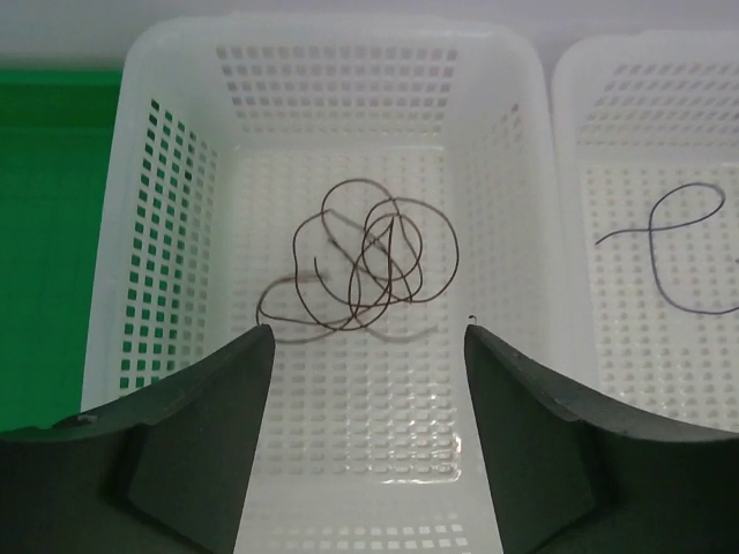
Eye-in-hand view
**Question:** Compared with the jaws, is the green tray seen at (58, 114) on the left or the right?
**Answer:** left

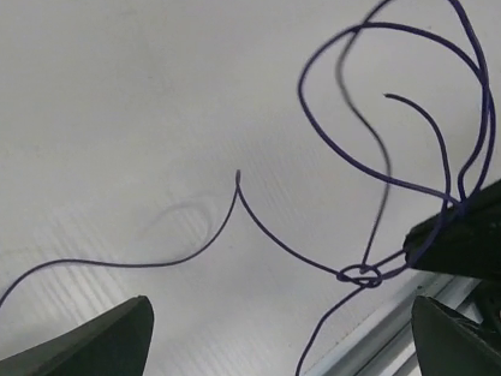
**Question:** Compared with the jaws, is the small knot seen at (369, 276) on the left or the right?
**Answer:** right

